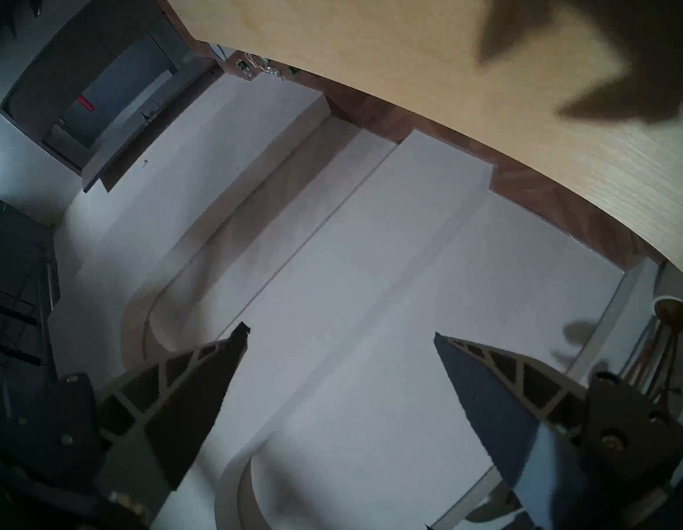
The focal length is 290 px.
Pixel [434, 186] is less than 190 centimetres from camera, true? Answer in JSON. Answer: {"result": true}
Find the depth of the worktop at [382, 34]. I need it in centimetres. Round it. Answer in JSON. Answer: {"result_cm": 24}
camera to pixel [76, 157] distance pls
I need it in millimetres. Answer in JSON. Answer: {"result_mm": 3837}
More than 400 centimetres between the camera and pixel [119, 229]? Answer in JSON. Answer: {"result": false}
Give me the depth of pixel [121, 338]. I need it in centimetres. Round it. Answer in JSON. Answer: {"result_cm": 167}
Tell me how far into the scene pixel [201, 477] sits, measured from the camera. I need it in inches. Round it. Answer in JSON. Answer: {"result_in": 46}
